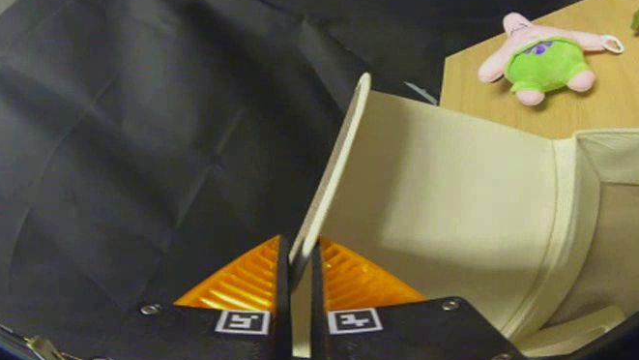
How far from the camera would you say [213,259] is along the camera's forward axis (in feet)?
2.335

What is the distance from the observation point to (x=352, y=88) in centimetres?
94.7

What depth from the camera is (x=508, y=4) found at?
533 millimetres

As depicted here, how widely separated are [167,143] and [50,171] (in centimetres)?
30.3

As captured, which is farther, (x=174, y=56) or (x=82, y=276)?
(x=174, y=56)

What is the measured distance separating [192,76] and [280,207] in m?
0.449

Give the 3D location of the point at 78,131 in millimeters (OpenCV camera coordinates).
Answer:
(-549, -103, 566)

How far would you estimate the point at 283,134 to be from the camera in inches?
33.76

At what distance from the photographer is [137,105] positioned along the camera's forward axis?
25.62 inches

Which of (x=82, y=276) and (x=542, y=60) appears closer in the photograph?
(x=542, y=60)

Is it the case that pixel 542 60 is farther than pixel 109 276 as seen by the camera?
No

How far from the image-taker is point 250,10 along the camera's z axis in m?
0.786

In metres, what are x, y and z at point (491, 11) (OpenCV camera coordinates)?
(0.433, -0.443, 0.582)

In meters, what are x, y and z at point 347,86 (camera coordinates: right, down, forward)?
(0.090, -0.329, 0.942)

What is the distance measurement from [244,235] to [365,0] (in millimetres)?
767

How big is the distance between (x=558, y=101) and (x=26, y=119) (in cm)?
104.4

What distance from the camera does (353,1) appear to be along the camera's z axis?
0.715 m

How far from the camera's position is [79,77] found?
0.565m

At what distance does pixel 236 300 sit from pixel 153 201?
64.7 cm

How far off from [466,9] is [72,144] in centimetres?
101.3

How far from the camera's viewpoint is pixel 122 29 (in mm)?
619
